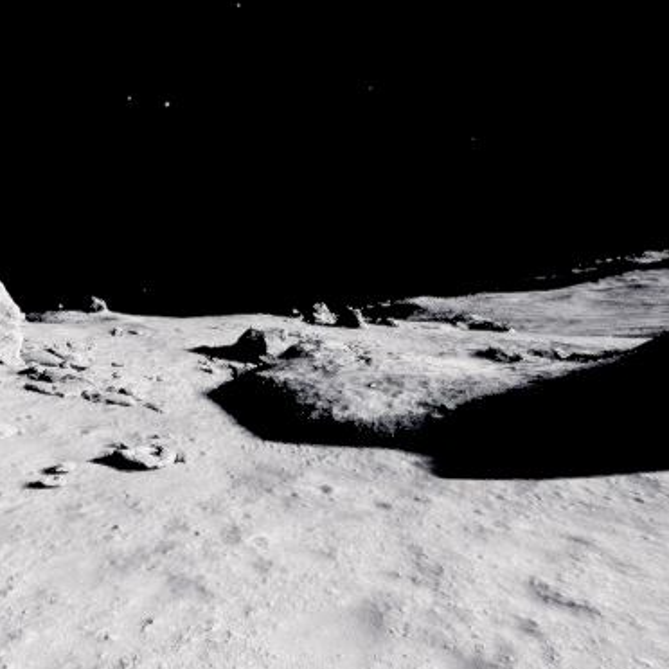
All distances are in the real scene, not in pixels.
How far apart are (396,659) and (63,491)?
9.00m

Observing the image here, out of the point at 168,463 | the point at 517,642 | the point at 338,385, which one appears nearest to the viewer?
the point at 517,642

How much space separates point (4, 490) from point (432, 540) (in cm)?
870

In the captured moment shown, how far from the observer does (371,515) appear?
39.5 ft

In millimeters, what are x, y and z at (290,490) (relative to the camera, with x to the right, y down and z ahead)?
(-891, 3685, 13954)

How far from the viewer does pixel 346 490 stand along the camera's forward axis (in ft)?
46.3

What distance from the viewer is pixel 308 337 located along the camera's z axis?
49933 millimetres

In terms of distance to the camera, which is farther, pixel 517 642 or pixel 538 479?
pixel 538 479

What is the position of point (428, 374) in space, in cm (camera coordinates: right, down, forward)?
(425, 180, 2451)

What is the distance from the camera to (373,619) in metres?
7.43

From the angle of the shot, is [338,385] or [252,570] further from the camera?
[338,385]

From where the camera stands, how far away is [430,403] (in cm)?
2073

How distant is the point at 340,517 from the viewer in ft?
39.0

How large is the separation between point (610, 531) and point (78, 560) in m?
9.57

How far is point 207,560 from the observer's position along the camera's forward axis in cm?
953

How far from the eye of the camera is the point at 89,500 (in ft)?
41.0

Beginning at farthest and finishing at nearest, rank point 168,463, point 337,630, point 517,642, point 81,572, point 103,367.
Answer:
point 103,367 > point 168,463 > point 81,572 > point 337,630 > point 517,642

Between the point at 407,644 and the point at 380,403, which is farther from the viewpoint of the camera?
the point at 380,403

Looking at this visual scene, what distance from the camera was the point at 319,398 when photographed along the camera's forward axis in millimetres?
21602

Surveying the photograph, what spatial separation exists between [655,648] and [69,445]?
14.5m

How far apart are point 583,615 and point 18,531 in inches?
360

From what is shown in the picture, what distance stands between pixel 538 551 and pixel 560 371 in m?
13.2

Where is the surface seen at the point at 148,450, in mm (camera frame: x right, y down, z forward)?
(-4592, 3016, 15912)
